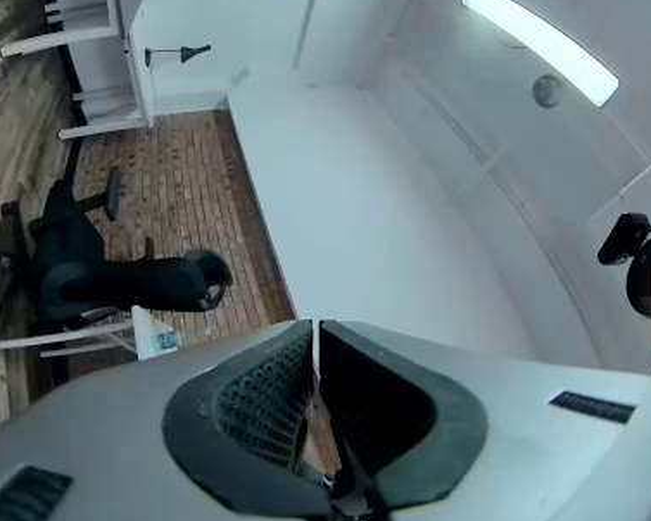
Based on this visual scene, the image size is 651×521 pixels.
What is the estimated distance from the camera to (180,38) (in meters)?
1.275

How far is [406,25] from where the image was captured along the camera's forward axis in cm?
174.2

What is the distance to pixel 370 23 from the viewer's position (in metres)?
1.669

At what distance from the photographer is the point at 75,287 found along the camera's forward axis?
2.202 ft

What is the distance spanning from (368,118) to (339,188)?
3.261ft

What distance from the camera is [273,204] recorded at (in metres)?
1.541

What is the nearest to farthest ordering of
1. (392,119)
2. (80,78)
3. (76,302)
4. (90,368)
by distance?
(76,302)
(90,368)
(80,78)
(392,119)

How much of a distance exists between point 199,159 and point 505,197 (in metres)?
2.204

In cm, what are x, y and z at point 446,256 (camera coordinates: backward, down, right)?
(-177.1, -0.7, 84.7)

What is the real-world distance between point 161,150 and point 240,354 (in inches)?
80.40

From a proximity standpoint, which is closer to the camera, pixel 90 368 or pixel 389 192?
pixel 90 368

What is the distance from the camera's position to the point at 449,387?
0.216 ft

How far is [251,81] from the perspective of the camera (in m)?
1.776

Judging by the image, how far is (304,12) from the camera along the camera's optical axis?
4.753ft

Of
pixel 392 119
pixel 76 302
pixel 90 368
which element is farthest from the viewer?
pixel 392 119

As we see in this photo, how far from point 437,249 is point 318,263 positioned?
873 mm

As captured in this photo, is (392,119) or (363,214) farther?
(392,119)

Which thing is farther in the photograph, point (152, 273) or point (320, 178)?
point (320, 178)

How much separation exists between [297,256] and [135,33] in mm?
1590

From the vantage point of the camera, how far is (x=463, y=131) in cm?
172.0

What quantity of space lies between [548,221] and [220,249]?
2.056 meters

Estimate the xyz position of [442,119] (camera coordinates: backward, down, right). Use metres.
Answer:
(-1.821, -1.106, 0.989)

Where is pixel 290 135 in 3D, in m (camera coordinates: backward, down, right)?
(-1.800, -0.945, -0.261)
